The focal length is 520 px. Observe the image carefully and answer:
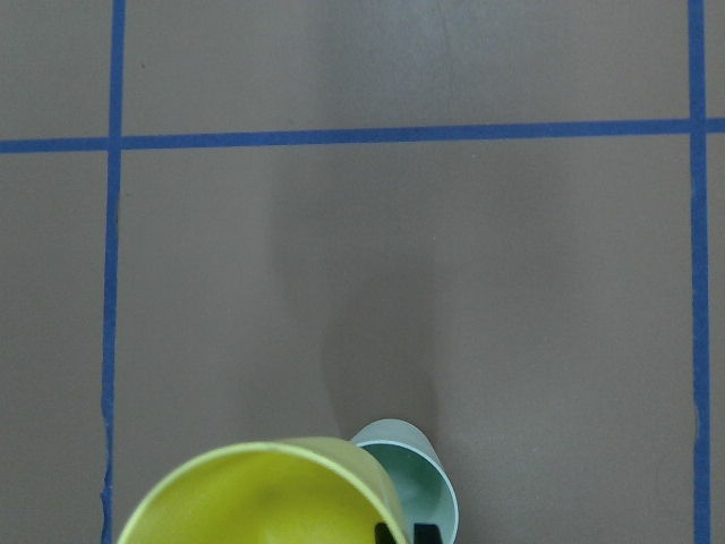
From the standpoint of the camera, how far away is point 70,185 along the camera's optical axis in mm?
370

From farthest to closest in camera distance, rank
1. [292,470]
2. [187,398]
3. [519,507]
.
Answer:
[187,398], [519,507], [292,470]

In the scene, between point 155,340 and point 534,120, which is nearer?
point 534,120

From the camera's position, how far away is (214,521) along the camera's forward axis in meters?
0.179

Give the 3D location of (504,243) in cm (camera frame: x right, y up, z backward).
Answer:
(9.1, 1.7, -33.6)

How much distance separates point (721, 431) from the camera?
1.045ft

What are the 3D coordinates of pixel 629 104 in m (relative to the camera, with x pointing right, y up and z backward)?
(0.168, 0.104, -0.330)

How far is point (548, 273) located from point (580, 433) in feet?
0.335

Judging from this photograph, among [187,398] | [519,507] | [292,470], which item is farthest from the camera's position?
[187,398]

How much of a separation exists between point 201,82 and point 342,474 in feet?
0.991

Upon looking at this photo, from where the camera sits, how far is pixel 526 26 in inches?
13.29

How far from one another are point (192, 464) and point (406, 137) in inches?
9.76

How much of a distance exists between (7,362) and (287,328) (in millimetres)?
206

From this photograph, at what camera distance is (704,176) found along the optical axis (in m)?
0.324

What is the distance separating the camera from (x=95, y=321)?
1.199ft

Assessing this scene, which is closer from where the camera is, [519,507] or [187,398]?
[519,507]

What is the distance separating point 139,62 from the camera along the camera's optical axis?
36.7cm

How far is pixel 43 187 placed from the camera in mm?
372

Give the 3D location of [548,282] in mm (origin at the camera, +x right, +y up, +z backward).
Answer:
(118, -8, -332)

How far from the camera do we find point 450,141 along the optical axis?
0.341m

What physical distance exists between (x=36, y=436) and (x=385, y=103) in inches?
13.23

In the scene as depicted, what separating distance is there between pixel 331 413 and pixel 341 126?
0.191 meters
